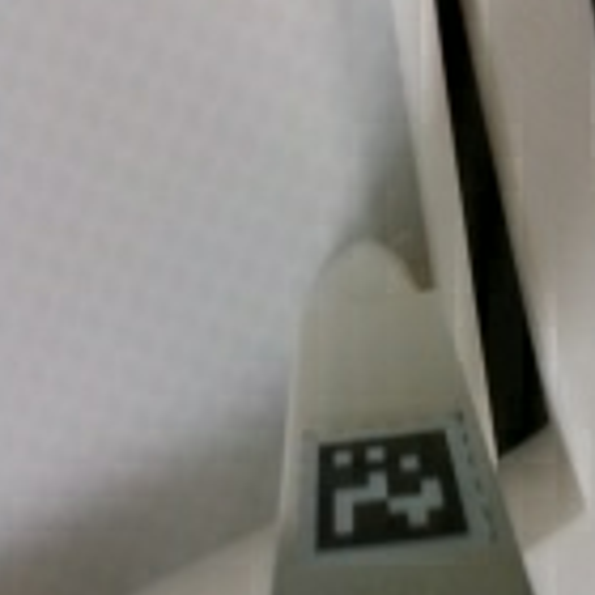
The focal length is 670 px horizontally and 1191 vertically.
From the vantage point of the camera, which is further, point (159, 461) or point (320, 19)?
point (159, 461)

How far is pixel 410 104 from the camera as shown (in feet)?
0.535

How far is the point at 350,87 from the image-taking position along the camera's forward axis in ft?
0.538

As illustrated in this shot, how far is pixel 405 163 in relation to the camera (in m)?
0.166

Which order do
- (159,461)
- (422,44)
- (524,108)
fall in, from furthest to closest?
(159,461), (422,44), (524,108)

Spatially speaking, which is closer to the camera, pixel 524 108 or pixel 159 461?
pixel 524 108

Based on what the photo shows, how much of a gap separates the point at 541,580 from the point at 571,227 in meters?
0.048

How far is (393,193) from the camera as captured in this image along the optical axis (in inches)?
6.58

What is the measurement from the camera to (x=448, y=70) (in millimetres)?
161

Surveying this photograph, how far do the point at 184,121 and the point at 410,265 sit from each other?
2.33 inches

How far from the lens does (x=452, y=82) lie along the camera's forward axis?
0.161 m

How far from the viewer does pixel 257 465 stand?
0.182 metres

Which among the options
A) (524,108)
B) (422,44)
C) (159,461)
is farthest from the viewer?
(159,461)

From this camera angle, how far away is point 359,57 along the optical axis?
16.3 centimetres

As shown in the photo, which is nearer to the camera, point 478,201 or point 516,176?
point 516,176

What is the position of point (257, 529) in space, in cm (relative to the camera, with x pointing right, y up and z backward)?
(-1.1, -3.6, -18.5)

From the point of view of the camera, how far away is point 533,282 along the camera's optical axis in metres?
0.143

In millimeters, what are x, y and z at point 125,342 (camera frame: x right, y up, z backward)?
(-44, -7, -179)

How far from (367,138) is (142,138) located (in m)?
0.055

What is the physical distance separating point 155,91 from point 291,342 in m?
0.048

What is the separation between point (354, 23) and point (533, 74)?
0.045 metres

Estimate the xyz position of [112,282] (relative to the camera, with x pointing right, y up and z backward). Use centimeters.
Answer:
(-4.7, 0.2, -17.6)

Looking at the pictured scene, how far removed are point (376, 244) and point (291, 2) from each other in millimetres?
39
